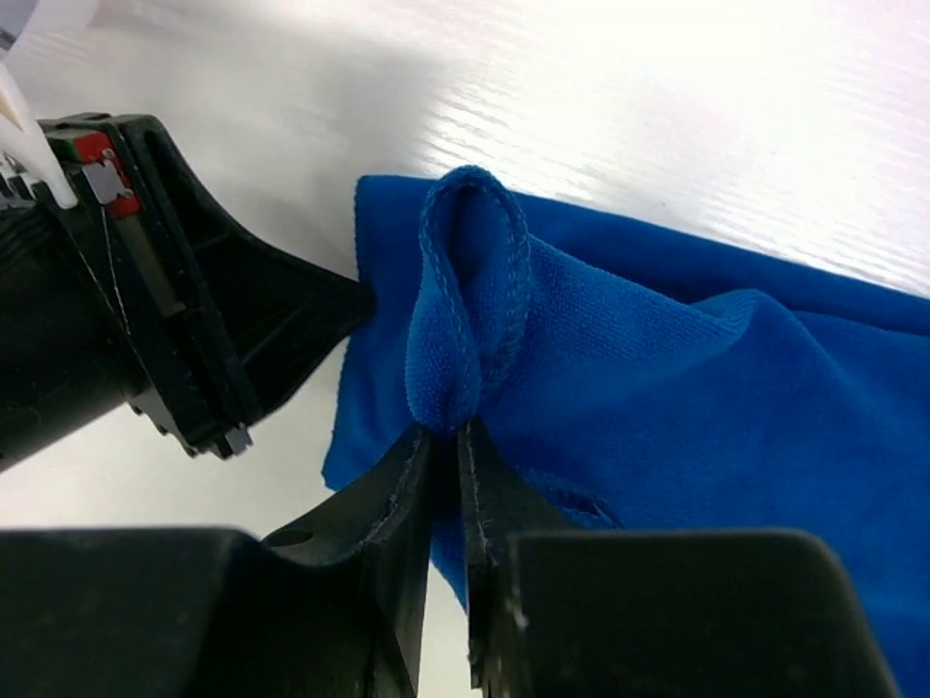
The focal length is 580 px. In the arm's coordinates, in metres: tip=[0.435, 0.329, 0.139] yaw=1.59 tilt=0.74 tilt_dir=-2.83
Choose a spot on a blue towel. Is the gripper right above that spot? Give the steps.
Blue towel: pixel (670, 378)
Where the gripper would land: (447, 427)
Offset right in the picture ~ 0.060 m
Offset up in the picture ~ 0.001 m
Picture right, in the arm's axes = (cos(yaw), sin(yaw)) = (cos(1.59), sin(1.59)) = (-0.019, 1.000)
Picture up, in the arm's axes = (-sin(yaw), cos(yaw)) = (-1.000, -0.019)
Move = offset right * picture right + offset up * picture up = 0.060 * (-0.019, 1.000) + 0.001 * (-1.000, -0.019) = (-0.002, 0.060) m
New position = tip + move = (0.435, 0.329) + (-0.002, 0.060) = (0.433, 0.389) m
Distance to move = sqrt((-0.002)**2 + 0.060**2) = 0.060 m
Lined up (within 0.02 m)? 0.060 >= 0.02, so no
